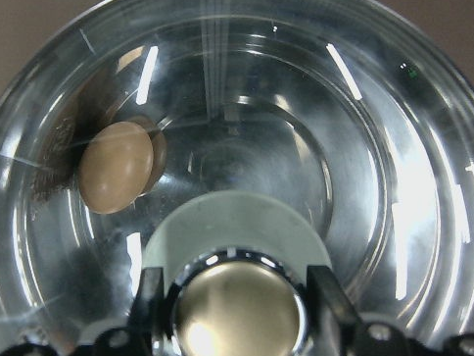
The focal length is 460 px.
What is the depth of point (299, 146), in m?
0.290
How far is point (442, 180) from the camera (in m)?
0.209
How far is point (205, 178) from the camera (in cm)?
29.8
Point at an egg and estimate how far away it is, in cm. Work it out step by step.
Position in the image: (117, 161)
Endpoints: (83, 199), (148, 134)
Span in pixels = √((148 - 83)² + (199 - 134)²) = 92 px
True span ≈ 5.4 cm
Depth = focal length · true span / span in pixels = 460 · 5.4 / 92 = 27.0 cm
